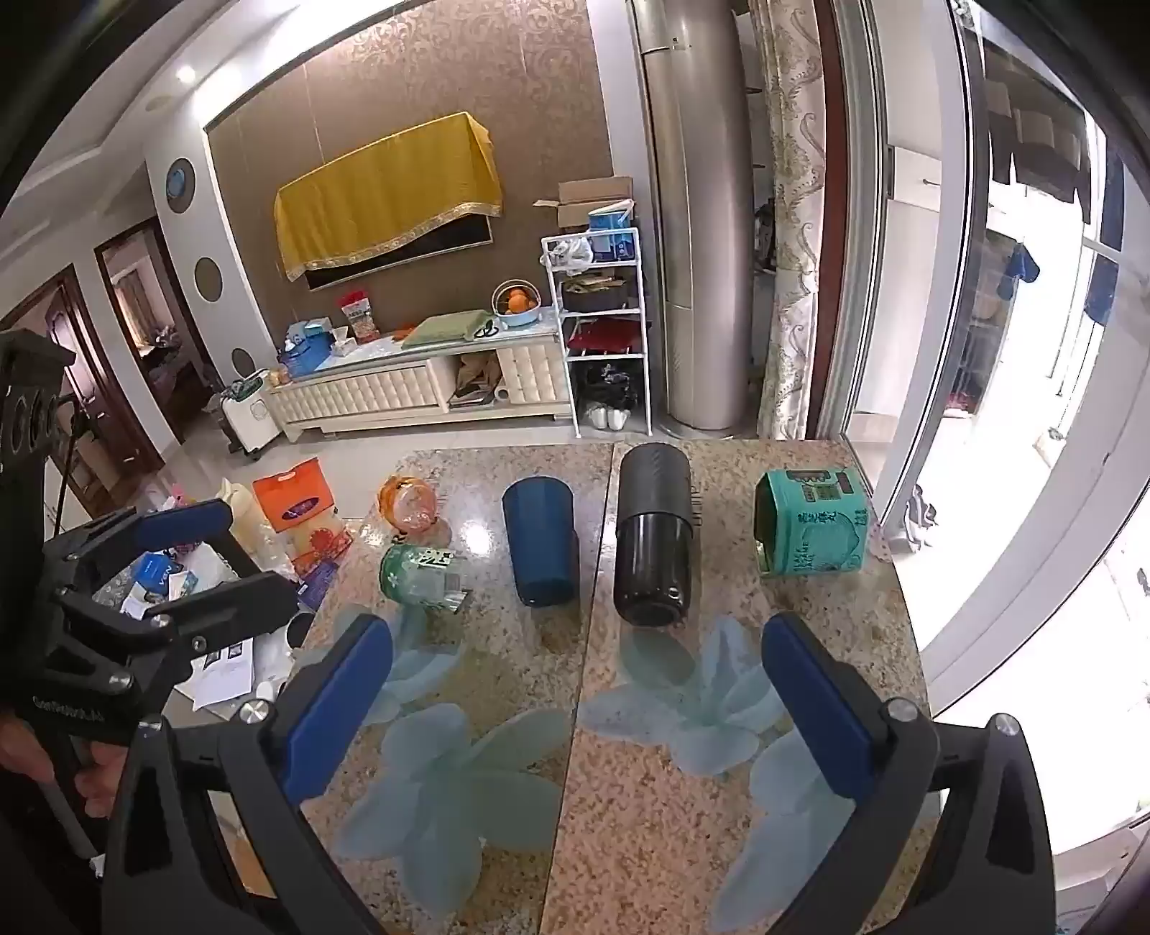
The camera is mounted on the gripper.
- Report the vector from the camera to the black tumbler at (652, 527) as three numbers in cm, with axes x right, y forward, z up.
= [6.5, 39.0, -3.4]
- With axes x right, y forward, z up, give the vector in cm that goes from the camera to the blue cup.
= [-4.2, 43.4, -1.5]
